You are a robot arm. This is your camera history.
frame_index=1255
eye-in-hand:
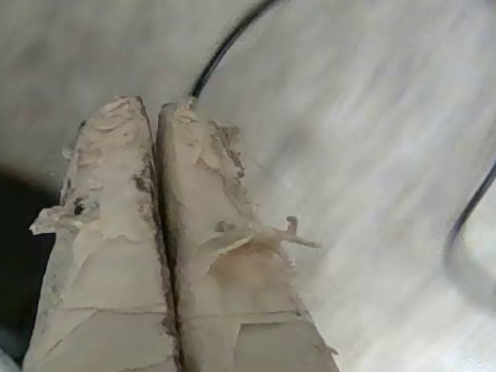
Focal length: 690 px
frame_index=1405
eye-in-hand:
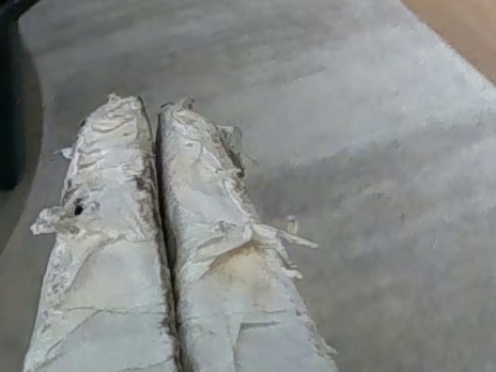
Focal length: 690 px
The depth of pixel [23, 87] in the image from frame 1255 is 493 millimeters.
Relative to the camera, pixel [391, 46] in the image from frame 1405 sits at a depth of 1147 millimeters.
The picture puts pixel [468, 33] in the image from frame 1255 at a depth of 521 millimeters.
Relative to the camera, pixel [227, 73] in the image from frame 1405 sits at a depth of 1083 millimeters.
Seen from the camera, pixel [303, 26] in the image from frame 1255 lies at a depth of 498 millimeters.
